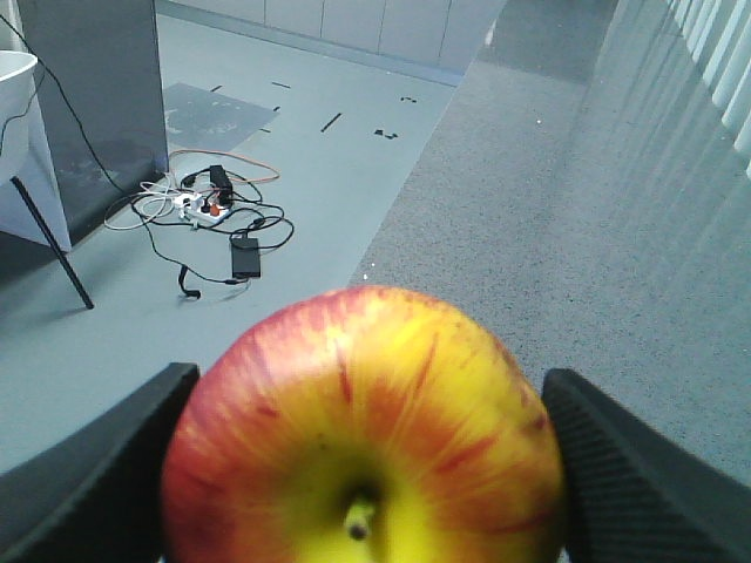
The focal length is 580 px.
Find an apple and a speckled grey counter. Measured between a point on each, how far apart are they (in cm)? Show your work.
Apple: at (363, 421), depth ≈ 9.3 cm
Speckled grey counter: at (562, 235), depth ≈ 96.2 cm
Gap in the image plane ≈ 32.3 cm
Depth gap = 96.2 - 9.3 = 86.9 cm
Total distance = √(gap in the image plane² + depth gap²) = √(32.3² + 86.9²) = 92.7 cm
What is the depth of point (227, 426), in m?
0.095
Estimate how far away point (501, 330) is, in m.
0.760
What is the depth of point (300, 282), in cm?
208.0
